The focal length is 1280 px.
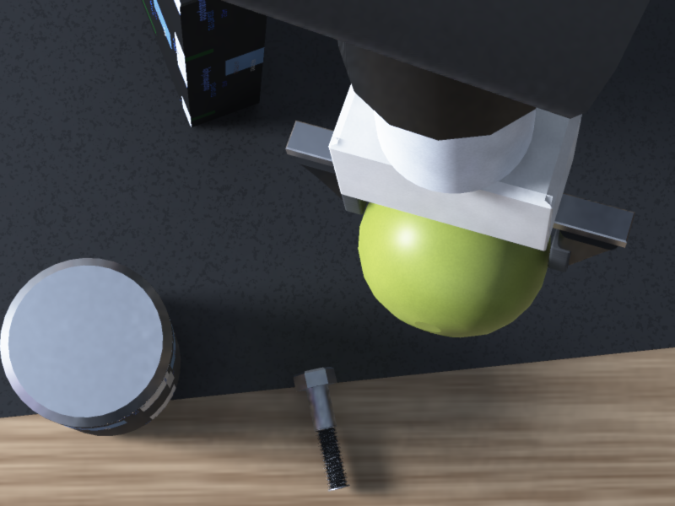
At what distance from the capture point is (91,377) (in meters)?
0.550

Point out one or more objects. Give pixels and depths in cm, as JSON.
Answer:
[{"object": "can", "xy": [91, 347], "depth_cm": 55.2}]

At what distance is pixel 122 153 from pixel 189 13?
17.3cm

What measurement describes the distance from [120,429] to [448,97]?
0.351m

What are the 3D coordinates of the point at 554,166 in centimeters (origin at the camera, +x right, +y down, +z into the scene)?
(6.6, -2.6, 38.8)

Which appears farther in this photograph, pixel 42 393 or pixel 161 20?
pixel 161 20

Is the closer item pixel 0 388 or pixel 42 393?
pixel 42 393

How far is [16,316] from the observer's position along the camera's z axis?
552mm

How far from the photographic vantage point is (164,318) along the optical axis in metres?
0.559

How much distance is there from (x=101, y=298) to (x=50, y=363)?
3.5 cm

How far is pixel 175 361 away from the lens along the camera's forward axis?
595 millimetres

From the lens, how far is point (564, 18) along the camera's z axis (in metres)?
0.248

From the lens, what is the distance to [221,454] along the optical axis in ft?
2.160

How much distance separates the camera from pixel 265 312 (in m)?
0.672

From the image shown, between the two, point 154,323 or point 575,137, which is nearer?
point 575,137

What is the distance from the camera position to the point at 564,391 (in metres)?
0.679

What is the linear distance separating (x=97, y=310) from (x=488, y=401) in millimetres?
226

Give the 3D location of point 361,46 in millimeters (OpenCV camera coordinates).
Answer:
(5, -46, 283)
